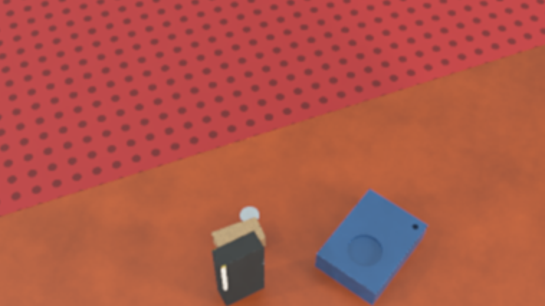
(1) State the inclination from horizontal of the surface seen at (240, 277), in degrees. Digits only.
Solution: 90
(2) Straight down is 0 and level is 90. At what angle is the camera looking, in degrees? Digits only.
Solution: 34
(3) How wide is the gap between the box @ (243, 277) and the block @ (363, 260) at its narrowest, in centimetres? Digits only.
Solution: 7
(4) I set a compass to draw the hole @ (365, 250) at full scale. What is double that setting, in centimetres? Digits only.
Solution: 4
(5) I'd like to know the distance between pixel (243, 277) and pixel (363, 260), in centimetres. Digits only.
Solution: 14
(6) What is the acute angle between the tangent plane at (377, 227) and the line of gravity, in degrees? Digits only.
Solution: 90
